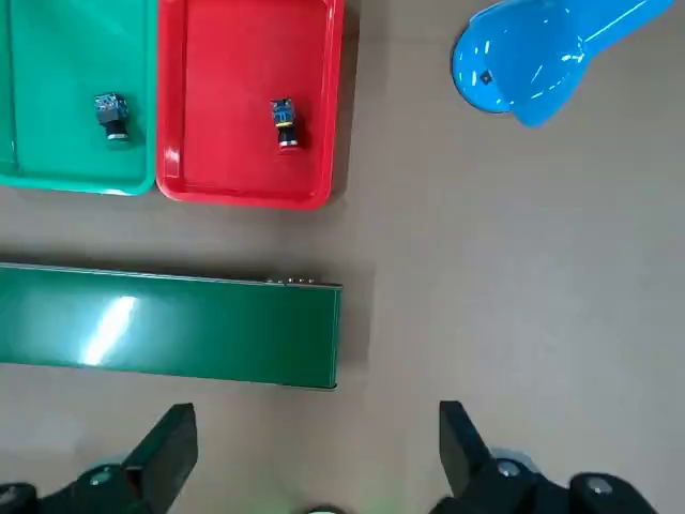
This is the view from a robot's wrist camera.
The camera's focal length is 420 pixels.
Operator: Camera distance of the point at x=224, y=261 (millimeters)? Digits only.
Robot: 665
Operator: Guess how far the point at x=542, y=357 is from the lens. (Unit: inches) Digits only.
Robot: 26
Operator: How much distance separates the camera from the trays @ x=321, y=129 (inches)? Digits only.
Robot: 25
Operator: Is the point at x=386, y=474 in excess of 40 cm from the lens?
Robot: Yes
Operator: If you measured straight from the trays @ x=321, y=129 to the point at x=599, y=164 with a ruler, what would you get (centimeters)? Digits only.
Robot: 43
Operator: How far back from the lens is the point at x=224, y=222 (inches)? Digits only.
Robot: 26
